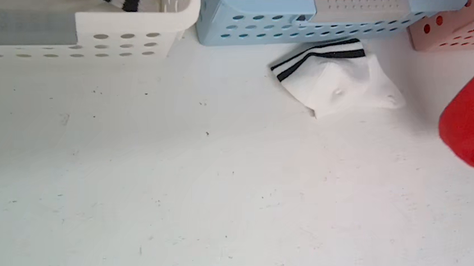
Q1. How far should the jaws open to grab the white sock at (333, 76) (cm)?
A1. 5.5 centimeters

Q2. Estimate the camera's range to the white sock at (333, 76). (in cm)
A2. 29.8 centimeters

